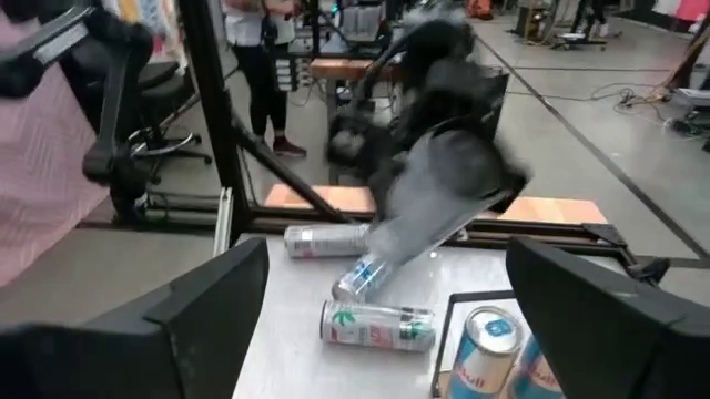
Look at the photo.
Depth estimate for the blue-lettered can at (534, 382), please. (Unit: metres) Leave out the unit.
0.367

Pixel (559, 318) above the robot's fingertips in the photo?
no

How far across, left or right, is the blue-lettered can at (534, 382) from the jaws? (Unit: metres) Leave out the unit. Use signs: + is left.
-0.176

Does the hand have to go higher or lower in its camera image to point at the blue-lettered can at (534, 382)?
down

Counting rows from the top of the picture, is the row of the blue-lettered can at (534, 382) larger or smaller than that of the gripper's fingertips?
larger

